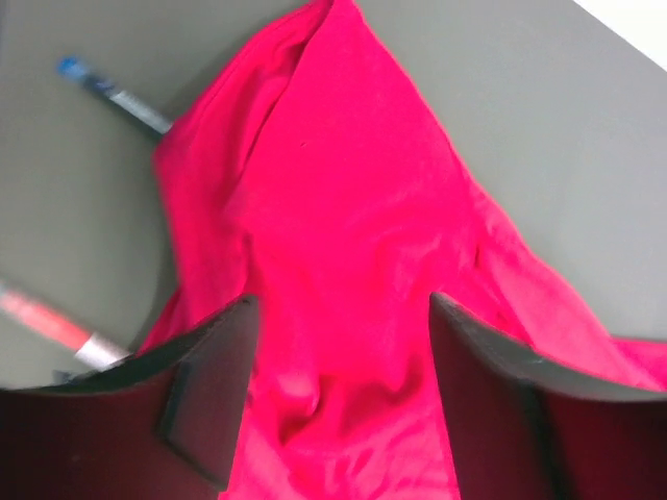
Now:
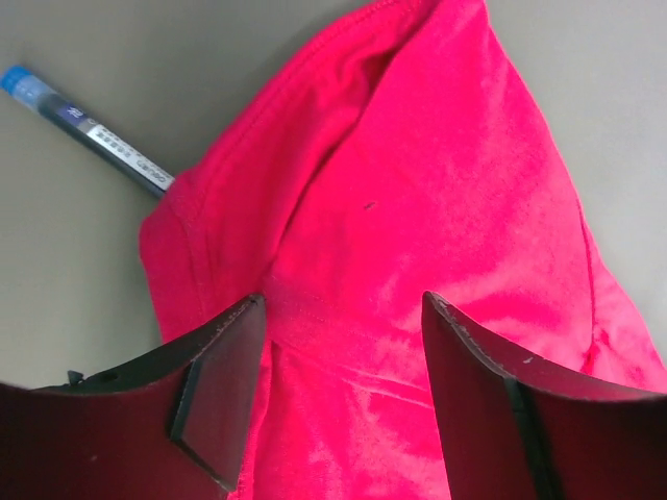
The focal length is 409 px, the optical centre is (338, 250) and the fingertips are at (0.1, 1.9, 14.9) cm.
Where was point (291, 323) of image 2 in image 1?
[258, 222]
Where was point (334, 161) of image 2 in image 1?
[275, 113]
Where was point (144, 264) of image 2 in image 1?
[156, 181]
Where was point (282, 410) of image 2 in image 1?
[257, 287]
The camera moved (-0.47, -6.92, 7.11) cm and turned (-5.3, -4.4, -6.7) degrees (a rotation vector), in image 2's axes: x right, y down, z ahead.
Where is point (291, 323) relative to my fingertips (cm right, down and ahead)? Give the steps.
In image 1: (258, 222)
Lens distortion: small
Without the rotation = (258, 222) rotated by (5.3, 4.4, 6.7) degrees = (295, 177)
Parallax in y = 177 - 323 = -146 px
Pixels from centre = 177 - 250 = -73 px
Depth = (focal length × move down - pixels from centre × move ahead) / parallax = (409 × (-6.92) - (-73) × 7.11) / (-146) = (-2830.28 - (-519.03)) / (-146) = -2311.25 / (-146) = 15.8 cm
Right of the camera = (x - centre x) × depth / focal length = (291 - 338) × 15.8 / 409 = -1.8 cm
Down from the camera = (y - centre y) × depth / focal length = (323 - 250) × 15.8 / 409 = 2.8 cm
Offset = (right, down, depth) - fingertips = (-1.8, 2.8, 15.8) - (0.1, 1.9, 14.9) = (-1.9, 0.9, 0.9) cm
Between the fingers? maybe
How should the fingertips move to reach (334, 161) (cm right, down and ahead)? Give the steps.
In image 1: (275, 113)
Lens distortion: small
Without the rotation = (275, 113) rotated by (5.3, 4.4, 6.7) degrees = (324, 66)
Parallax in y = 66 - 161 = -95 px
Pixels from centre = 66 - 250 = -184 px
Depth = (focal length × move down - pixels from centre × move ahead) / parallax = (409 × (-6.92) - (-184) × 7.11) / (-95) = (-2830.28 - (-1308.24)) / (-95) = -1522.04 / (-95) = 16.0 cm
Right of the camera = (x - centre x) × depth / focal length = (334 - 338) × 16.0 / 409 = -0.2 cm
Down from the camera = (y - centre y) × depth / focal length = (161 - 250) × 16.0 / 409 = -3.5 cm
Offset = (right, down, depth) - fingertips = (-0.2, -3.5, 16.0) - (0.1, 1.9, 14.9) = (-0.3, -5.4, 1.1) cm
Between the fingers? no
